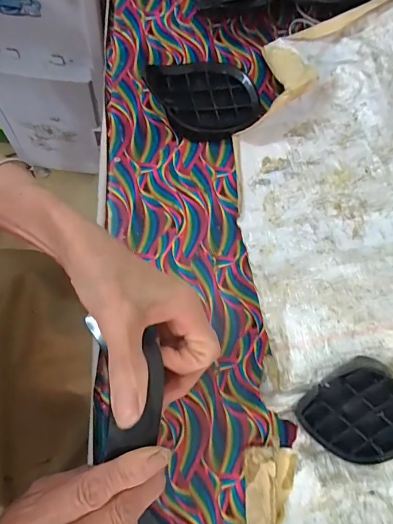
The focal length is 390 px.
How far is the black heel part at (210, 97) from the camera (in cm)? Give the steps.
Opposite edges: (156, 101), (260, 101)
Actual size ~ 11.4 cm
Size in the image = 260 - 156 = 104 px
Depth = focal length * actual size / size in the image = 390 * 11.4 / 104 = 42.8 cm
